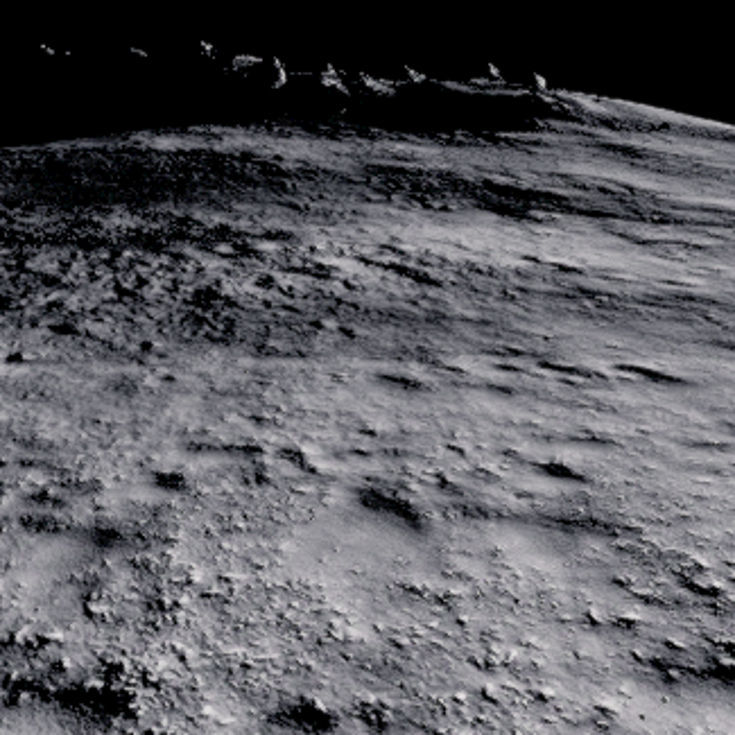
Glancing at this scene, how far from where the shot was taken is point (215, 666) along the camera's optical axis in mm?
4943

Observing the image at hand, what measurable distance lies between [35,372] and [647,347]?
409 inches

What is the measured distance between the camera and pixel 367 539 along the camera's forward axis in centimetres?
643

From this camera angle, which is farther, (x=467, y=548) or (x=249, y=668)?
(x=467, y=548)

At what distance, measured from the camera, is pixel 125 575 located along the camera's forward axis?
6121 millimetres

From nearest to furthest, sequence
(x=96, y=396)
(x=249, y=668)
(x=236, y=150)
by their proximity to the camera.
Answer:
1. (x=249, y=668)
2. (x=96, y=396)
3. (x=236, y=150)

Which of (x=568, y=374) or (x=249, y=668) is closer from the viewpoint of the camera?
(x=249, y=668)

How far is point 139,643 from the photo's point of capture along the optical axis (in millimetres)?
5242

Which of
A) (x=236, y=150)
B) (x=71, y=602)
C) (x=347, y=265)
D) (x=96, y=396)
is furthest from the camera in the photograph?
(x=236, y=150)

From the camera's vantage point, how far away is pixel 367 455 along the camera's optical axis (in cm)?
827

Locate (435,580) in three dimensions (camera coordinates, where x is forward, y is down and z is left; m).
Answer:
(5.74, 1.67, -0.56)

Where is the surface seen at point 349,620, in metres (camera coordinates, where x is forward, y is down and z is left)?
(5.31, 1.82, 0.11)

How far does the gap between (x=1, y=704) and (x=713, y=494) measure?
612 centimetres

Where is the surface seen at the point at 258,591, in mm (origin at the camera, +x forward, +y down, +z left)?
(5759, 1729, 814)

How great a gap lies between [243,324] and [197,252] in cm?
888

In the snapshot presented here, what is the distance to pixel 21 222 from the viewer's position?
2853cm

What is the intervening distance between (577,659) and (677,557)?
5.44 ft

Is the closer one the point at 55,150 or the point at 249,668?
the point at 249,668

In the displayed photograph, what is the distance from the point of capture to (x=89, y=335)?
1438cm

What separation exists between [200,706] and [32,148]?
47665mm

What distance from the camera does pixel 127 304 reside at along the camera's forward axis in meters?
16.6

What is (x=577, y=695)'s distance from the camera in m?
4.40

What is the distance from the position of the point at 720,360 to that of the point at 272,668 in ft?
31.2
